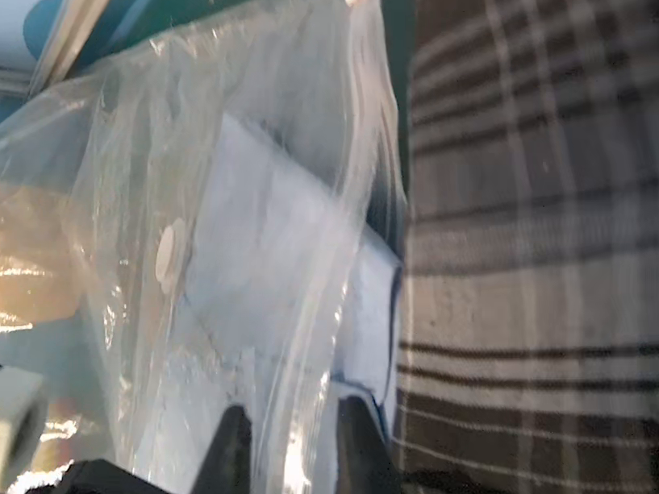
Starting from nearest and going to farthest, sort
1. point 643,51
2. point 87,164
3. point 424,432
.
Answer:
point 643,51 → point 424,432 → point 87,164

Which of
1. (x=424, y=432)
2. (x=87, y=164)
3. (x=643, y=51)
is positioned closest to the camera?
(x=643, y=51)

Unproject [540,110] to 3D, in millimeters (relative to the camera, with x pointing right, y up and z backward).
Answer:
(49, 31, -130)

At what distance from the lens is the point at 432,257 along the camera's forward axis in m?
0.16

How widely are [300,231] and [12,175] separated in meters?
0.53

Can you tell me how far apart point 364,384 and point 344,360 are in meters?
0.01

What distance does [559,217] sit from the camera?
129mm

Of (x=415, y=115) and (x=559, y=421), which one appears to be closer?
(x=559, y=421)

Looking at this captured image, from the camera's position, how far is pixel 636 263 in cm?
11.7

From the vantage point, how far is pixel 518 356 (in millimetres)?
139

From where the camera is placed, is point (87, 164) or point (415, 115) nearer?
point (415, 115)

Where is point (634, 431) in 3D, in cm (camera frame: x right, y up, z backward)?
(5.7, -3.1, -11.8)

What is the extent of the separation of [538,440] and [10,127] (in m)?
0.68

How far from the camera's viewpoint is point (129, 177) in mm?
517

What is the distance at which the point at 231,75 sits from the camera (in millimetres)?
351

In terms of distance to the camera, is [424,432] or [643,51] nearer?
[643,51]

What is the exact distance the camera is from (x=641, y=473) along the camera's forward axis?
0.384ft

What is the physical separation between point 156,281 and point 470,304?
343 mm

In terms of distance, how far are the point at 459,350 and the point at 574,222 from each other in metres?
0.04

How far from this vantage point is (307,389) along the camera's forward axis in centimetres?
23.2

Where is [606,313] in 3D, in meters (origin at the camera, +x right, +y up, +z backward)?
(0.056, -0.011, -0.122)

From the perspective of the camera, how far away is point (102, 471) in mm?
274

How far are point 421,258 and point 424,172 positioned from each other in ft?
0.08
